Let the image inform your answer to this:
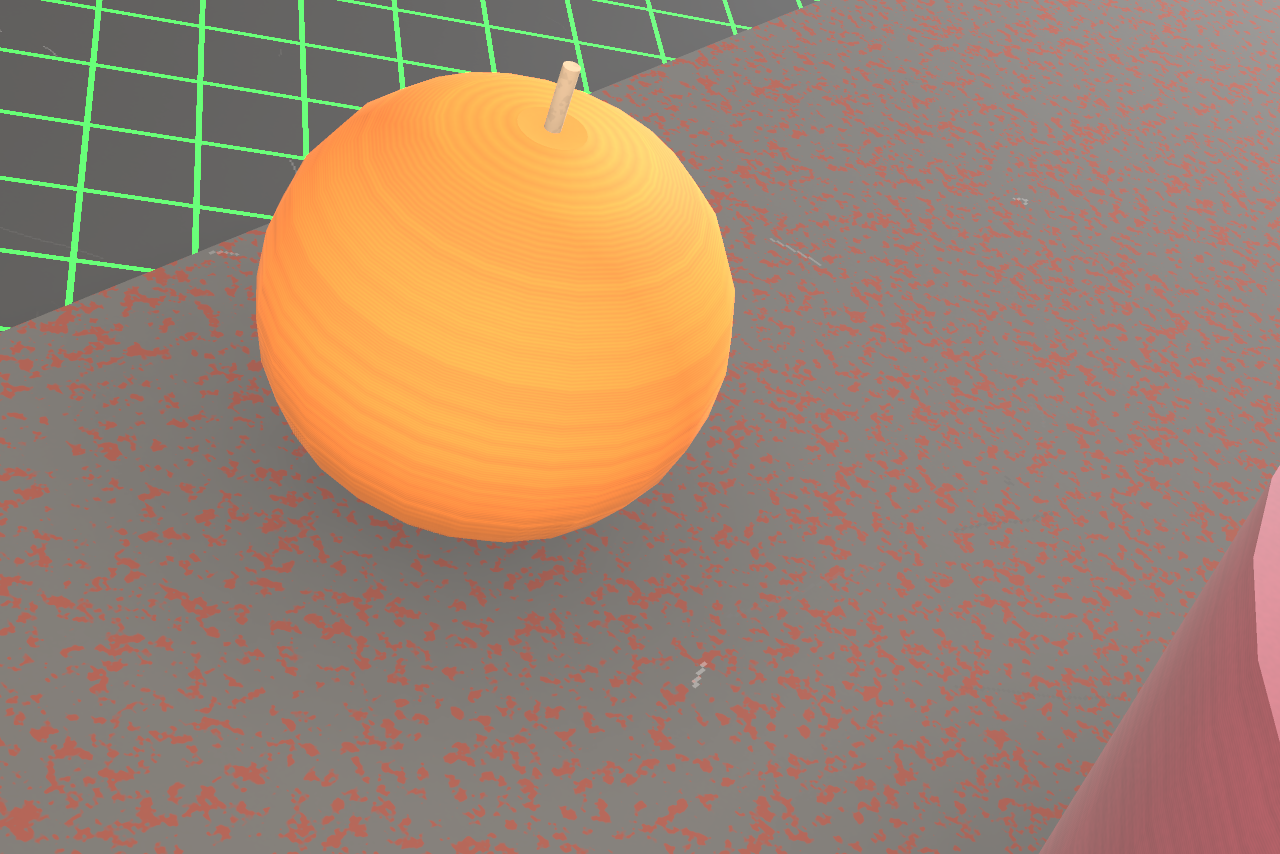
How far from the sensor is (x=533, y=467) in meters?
0.28

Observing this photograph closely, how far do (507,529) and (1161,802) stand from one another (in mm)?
112

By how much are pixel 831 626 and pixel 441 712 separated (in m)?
0.07

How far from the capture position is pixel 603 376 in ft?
0.89

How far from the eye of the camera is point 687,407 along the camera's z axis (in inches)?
11.28

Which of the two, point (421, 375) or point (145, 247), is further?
point (145, 247)

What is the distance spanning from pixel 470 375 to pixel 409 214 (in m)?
0.02

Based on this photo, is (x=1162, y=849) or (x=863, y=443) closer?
(x=1162, y=849)

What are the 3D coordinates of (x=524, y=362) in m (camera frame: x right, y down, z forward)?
(-0.015, -0.008, 0.268)

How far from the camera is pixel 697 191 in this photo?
294 mm

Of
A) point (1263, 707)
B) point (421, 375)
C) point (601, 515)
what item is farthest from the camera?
point (601, 515)

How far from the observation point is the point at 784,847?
283 mm

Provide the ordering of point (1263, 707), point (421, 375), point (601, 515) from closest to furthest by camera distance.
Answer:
1. point (1263, 707)
2. point (421, 375)
3. point (601, 515)

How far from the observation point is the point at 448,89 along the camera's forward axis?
0.29 meters

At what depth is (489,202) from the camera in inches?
10.62

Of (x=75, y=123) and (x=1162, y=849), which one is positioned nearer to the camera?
(x=1162, y=849)

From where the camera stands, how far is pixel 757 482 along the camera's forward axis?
0.34 metres

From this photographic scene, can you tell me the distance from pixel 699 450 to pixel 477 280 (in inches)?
3.34

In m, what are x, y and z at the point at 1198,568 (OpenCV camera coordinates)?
(0.098, 0.025, 0.357)

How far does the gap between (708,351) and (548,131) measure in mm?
38

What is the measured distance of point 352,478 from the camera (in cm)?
28.5

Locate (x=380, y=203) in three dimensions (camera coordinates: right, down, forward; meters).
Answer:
(-0.035, -0.030, 0.272)

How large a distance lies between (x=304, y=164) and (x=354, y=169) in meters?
0.02
